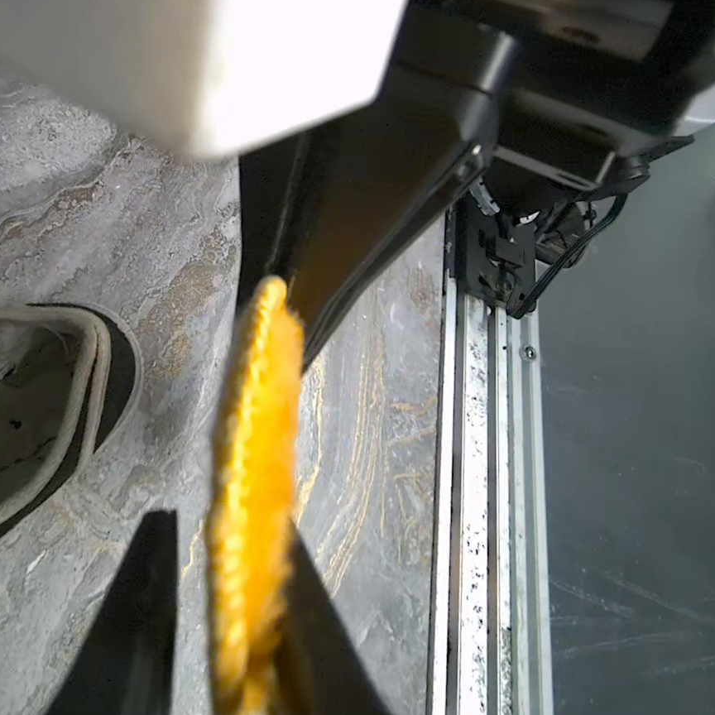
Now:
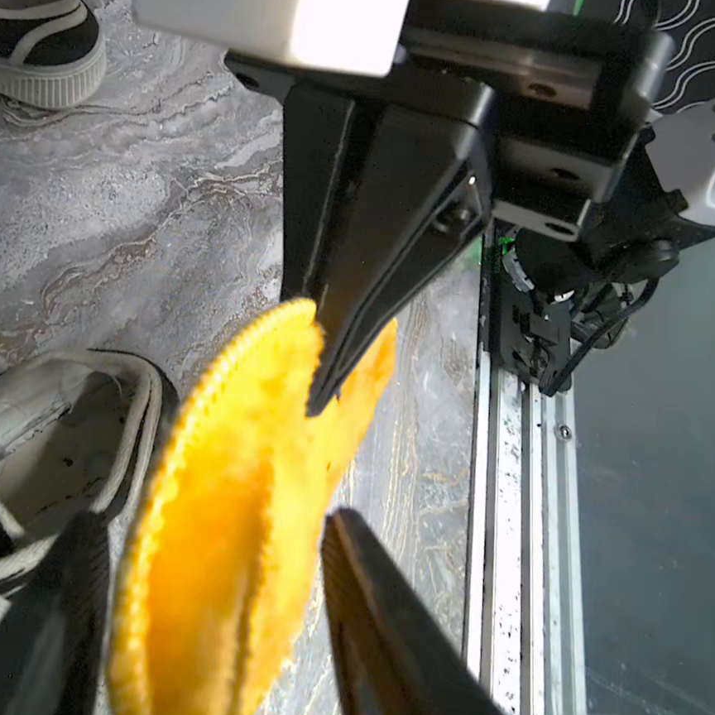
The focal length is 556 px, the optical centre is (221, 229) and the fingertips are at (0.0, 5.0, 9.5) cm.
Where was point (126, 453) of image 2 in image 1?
[75, 411]
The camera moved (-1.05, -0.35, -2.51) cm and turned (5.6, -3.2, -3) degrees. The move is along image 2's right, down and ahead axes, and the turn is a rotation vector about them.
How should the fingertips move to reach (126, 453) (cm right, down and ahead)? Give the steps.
In image 1: (75, 411)
Lens distortion: small
Without the rotation = (75, 411) rotated by (-5.6, 3.2, 3) degrees = (92, 463)
Disparity in x = 92 - 126 = -34 px
Pixels from centre = 92 - 221 = -129 px
Depth = (focal length · move right - pixels from centre · move ahead) / disparity = (556 · (-1.05) - (-129) · (-2.51)) / (-34) = (-583.8 - 323.79) / (-34) = -907.59 / (-34) = 26.7 cm
Right of the camera ≈ -4.6 cm
Down from the camera ≈ 10.1 cm
Offset = (right, down, depth) - fingertips = (-4.6, 10.1, 26.7) - (0.0, 5.0, 9.5) = (-4.6, 5.1, 17.2) cm
Would closing now pinch that exact spot? no
